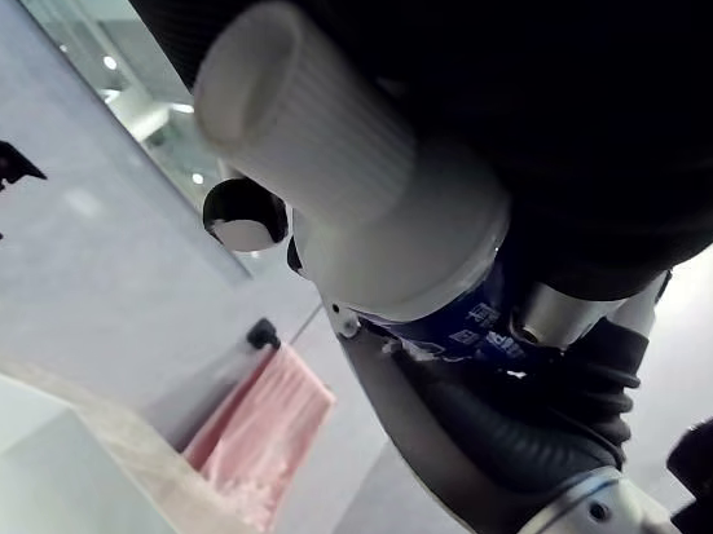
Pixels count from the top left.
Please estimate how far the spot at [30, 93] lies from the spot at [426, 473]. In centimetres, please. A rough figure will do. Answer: 52 centimetres
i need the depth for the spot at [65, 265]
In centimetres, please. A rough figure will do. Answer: 48 centimetres
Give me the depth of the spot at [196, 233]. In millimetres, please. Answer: 607 millimetres
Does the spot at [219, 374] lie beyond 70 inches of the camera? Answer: no
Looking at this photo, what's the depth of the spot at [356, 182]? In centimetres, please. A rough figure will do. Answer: 7 centimetres
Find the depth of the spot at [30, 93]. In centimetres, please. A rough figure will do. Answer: 41 centimetres
